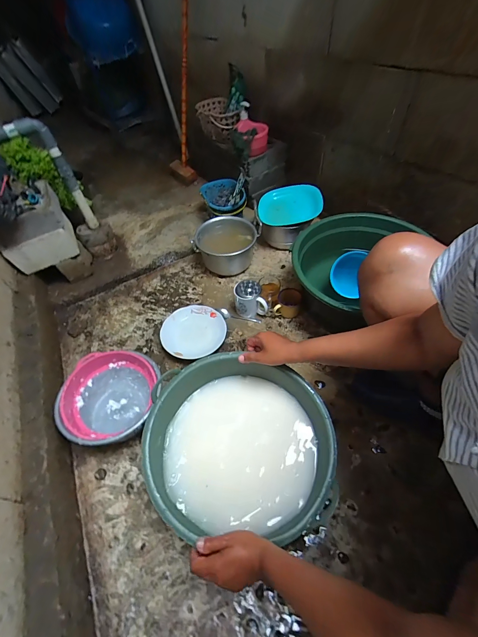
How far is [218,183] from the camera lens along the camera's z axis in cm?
120.4

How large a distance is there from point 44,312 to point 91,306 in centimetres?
14.7

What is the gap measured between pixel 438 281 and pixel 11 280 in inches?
41.02

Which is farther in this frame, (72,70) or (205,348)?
(72,70)

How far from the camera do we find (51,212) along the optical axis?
0.838 m

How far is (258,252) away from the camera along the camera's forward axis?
1.106m

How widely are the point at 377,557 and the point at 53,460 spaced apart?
666 mm

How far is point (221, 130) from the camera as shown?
1.160 metres

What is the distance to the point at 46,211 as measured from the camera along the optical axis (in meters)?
0.824

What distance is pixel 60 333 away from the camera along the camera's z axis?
928mm

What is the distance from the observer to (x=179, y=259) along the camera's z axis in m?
1.088

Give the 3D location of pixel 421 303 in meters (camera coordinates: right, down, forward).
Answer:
(0.288, -0.024, 0.448)

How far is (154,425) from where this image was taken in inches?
22.58

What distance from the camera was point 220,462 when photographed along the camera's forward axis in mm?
571

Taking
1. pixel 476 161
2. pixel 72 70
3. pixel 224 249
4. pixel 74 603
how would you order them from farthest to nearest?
1. pixel 72 70
2. pixel 224 249
3. pixel 476 161
4. pixel 74 603

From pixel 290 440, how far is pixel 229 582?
251 mm

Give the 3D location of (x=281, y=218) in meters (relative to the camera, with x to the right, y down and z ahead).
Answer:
(0.150, -0.356, 1.009)

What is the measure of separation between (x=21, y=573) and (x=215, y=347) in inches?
22.63

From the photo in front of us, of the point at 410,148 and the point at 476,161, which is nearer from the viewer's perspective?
the point at 476,161

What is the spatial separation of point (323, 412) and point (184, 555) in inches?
15.32

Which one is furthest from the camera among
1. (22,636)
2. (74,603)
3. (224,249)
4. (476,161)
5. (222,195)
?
(222,195)

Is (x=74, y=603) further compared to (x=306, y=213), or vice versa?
(x=306, y=213)

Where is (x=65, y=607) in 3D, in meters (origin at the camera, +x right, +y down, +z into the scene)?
(-0.272, 0.452, 0.442)
